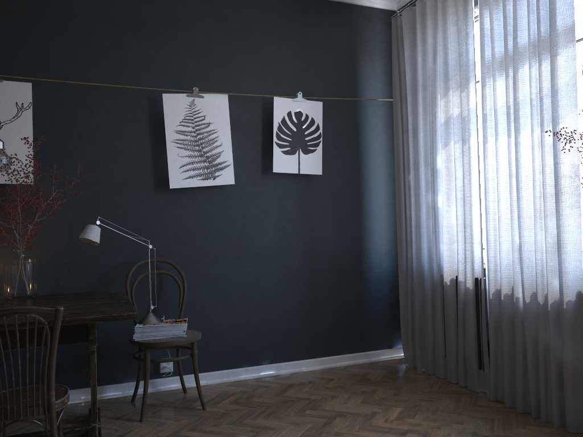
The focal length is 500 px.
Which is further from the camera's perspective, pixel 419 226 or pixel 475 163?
pixel 419 226

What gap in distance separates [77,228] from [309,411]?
1.91 meters

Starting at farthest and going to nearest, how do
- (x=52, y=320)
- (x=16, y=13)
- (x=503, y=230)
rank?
1. (x=16, y=13)
2. (x=503, y=230)
3. (x=52, y=320)

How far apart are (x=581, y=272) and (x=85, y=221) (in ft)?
9.77

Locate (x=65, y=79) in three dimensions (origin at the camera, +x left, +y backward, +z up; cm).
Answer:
(150, -335, 98)

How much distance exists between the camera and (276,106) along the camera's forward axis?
3.78 meters

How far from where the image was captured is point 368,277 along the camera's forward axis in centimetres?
416

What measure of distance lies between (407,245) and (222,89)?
1845 millimetres

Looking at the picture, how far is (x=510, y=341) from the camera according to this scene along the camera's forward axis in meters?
2.97

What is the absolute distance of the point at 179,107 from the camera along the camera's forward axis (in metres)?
3.53

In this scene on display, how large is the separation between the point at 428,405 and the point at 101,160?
2.64 meters

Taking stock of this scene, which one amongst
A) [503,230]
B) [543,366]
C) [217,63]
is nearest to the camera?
[543,366]

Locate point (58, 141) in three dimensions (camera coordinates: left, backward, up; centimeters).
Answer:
(153, -333, 56)

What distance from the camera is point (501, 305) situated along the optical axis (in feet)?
9.85

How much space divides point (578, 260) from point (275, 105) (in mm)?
2264

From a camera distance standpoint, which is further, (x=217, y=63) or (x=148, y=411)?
(x=217, y=63)

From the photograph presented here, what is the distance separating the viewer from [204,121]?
359 centimetres

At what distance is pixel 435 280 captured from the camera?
3.62m

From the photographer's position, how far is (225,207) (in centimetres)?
373

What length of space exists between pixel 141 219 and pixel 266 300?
43.1 inches

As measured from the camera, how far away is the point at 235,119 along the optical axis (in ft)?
12.4

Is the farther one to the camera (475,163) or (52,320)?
(475,163)

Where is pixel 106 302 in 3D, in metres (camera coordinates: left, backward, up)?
(0.98, -2.66, -0.40)
